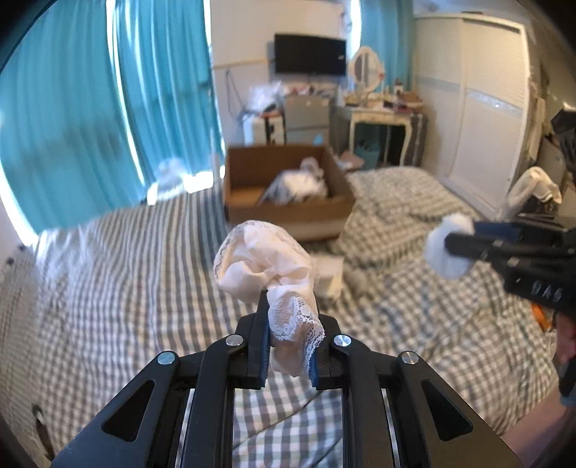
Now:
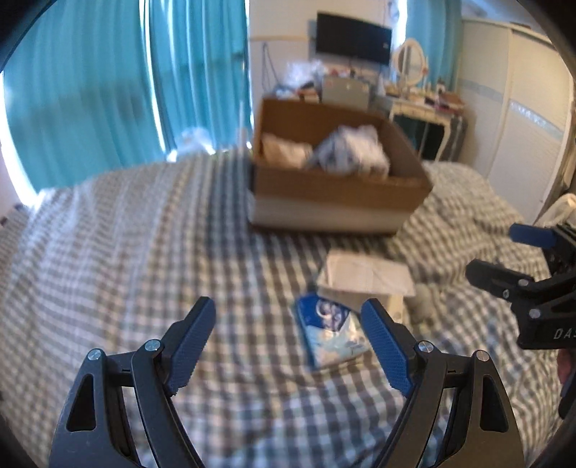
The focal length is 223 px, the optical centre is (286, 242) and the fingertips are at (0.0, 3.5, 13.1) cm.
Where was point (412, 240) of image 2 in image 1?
[352, 239]
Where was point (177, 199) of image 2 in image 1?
[174, 231]
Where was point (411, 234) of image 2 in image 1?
[351, 235]
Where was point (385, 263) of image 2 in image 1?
[326, 260]
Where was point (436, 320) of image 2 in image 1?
[375, 295]
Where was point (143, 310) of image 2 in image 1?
[163, 313]
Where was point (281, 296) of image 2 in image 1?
[256, 287]
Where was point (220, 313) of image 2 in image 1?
[216, 305]
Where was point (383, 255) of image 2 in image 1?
[327, 254]
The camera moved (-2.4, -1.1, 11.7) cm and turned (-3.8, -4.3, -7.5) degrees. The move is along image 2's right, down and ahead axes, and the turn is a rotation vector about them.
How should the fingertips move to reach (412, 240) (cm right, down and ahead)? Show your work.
In image 1: (352, 239)
Lens distortion: too large to triangulate
Estimated depth ≈ 28.2 cm
Right of the camera ≈ 17.9 cm
Down from the camera ≈ -0.3 cm
From the fingertips = (right, down, depth) - fingertips = (17.9, -0.3, 28.2) - (0.0, 3.5, 13.1) = (17.9, -3.8, 15.1) cm
Would closing now pinch that exact spot? no
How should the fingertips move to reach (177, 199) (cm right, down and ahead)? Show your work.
In image 1: (174, 231)
Lens distortion: too large to triangulate
Estimated depth ≈ 30.8 cm
Right of the camera ≈ -16.7 cm
Down from the camera ≈ -6.6 cm
From the fingertips = (right, down, depth) - fingertips = (-16.7, -6.6, 30.8) - (0.0, 3.5, 13.1) = (-16.7, -10.1, 17.7) cm
Would closing now pinch that exact spot? no
